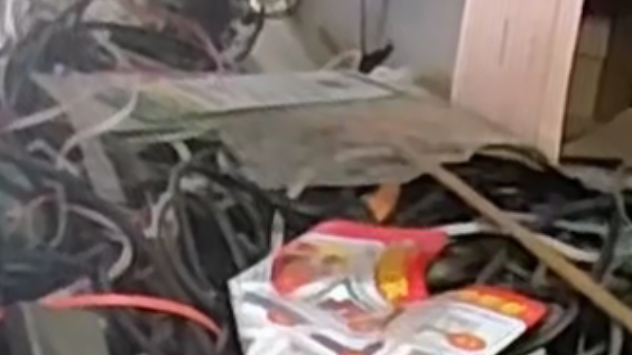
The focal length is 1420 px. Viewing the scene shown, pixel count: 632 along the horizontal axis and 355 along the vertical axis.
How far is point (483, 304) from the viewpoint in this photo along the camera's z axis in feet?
2.939

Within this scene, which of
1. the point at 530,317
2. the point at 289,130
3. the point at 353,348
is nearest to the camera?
the point at 353,348

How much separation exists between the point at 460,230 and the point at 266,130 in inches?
7.34

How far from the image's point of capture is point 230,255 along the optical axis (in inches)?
37.55

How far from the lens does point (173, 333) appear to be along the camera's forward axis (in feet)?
2.815

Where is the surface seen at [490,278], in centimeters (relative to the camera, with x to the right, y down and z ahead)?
(11.8, 6.8, 95.8)

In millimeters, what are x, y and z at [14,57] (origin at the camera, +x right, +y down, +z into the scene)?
(-247, -97, 1181)

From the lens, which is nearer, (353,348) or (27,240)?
(353,348)

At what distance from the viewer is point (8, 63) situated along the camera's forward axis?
3.836 feet

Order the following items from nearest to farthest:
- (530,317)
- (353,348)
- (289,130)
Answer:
(353,348) → (530,317) → (289,130)

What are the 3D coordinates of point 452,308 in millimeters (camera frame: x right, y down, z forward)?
(86, 83, 891)

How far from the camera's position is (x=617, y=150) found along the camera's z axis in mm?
997

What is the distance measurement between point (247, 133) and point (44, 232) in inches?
7.70

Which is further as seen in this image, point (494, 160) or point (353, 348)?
point (494, 160)

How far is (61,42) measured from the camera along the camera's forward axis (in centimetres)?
120.9

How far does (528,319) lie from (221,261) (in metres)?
0.210

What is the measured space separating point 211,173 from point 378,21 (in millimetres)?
679

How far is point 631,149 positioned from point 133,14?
2.467ft

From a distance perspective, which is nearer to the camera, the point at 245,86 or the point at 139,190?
the point at 139,190

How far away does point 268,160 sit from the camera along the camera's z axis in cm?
105.2

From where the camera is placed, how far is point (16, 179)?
0.951 metres

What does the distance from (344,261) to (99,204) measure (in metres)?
0.179

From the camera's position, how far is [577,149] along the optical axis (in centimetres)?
100.5
